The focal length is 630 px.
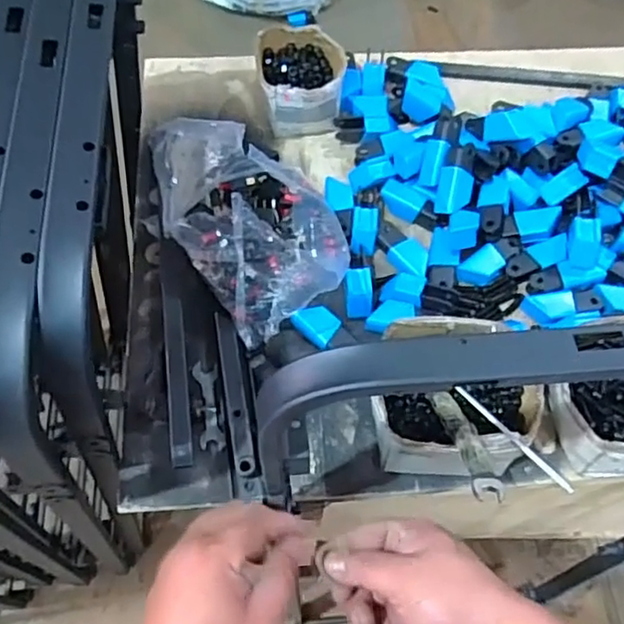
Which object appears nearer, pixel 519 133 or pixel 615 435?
pixel 615 435

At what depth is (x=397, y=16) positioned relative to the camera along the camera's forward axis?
2115 mm

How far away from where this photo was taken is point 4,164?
16.97 inches

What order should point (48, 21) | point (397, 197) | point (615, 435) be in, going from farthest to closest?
point (397, 197), point (615, 435), point (48, 21)

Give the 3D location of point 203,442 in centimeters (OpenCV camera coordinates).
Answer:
(-11.1, 13.4, 64.2)

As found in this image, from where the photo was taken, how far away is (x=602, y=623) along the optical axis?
3.974 ft

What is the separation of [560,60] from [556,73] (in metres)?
0.017

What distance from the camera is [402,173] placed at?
75.1cm

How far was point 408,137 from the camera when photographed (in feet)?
2.616

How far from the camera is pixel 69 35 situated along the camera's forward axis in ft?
1.594

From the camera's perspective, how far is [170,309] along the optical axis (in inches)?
26.75

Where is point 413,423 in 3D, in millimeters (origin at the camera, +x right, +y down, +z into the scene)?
(102, 112, 630)

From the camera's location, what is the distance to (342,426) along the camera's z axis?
25.76 inches

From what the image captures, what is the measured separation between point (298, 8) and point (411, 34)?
38.7 cm

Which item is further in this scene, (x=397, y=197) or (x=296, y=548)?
(x=397, y=197)

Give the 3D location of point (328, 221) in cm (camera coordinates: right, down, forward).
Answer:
(1.9, -10.2, 70.5)

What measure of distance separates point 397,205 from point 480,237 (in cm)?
10.7

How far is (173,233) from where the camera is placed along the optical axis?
2.305 feet

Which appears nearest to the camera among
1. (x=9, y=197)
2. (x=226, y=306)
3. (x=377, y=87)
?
(x=9, y=197)

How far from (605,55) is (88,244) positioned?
32.52 inches

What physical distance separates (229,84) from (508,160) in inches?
15.17

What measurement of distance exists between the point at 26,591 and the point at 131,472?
78.1cm

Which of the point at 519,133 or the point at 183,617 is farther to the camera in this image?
the point at 519,133
